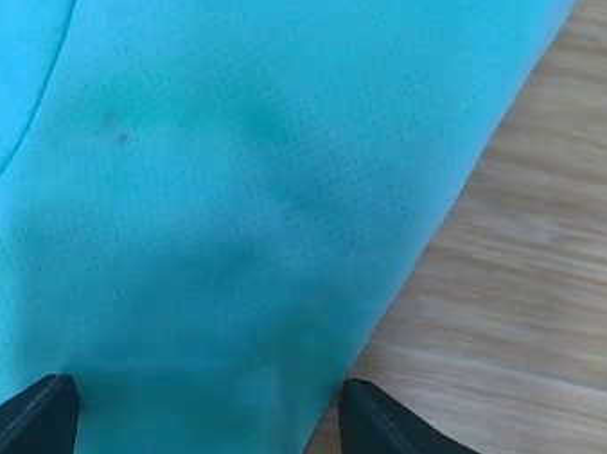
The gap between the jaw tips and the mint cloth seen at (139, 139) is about 2.2 in.
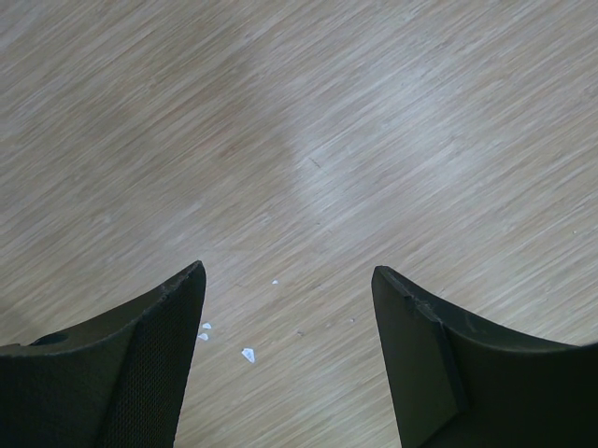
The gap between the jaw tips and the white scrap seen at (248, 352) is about 7.3 in.
